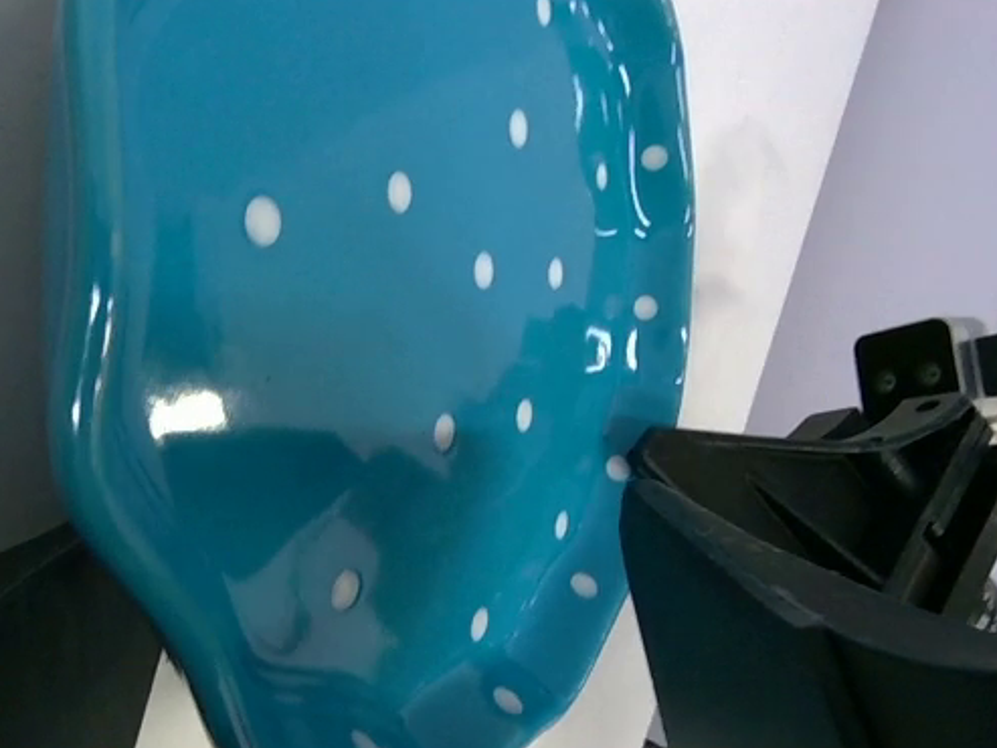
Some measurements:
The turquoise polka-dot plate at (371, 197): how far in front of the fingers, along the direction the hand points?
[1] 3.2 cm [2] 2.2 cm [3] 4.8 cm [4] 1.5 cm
[3]
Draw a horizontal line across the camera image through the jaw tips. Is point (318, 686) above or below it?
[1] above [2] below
[2]
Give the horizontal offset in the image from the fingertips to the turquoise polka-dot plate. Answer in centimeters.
0.7 cm to the left
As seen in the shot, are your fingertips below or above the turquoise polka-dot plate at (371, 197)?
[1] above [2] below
[2]
